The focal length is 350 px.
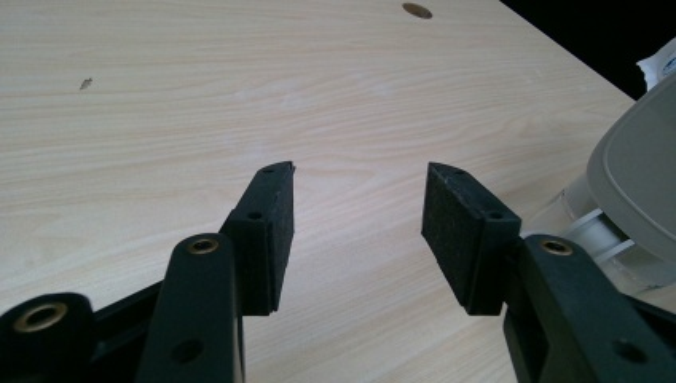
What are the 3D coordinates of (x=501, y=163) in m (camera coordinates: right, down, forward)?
(0.160, -0.028, 0.338)

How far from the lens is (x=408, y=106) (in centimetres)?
35.9

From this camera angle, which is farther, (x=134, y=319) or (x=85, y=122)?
(x=85, y=122)

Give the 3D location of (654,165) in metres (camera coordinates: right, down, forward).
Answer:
(0.142, -0.012, 0.154)

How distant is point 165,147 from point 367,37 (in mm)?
292

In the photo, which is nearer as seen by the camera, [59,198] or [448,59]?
[59,198]

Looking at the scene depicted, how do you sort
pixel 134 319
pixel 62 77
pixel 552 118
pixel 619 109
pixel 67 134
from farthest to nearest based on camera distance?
pixel 619 109
pixel 552 118
pixel 62 77
pixel 67 134
pixel 134 319

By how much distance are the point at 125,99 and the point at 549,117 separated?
1.481 feet

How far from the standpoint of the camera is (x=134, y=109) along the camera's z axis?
26.3 centimetres

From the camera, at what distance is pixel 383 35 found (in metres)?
0.44

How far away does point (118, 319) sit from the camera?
66 millimetres

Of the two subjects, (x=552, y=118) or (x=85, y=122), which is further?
(x=552, y=118)

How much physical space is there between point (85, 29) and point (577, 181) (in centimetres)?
40.6

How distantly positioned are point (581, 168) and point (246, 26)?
1.291 feet

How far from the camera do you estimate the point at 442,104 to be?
378mm

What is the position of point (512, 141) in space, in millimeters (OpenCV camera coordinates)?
(186, -54, 367)

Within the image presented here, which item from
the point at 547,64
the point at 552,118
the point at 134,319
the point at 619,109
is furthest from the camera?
the point at 547,64

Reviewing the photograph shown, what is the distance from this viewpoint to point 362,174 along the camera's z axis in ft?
0.92

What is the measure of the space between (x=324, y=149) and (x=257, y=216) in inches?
8.24

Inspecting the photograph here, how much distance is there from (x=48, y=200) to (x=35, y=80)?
0.12 metres

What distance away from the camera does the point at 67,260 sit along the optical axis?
0.18m

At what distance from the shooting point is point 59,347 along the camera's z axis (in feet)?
0.18

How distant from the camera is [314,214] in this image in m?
0.24
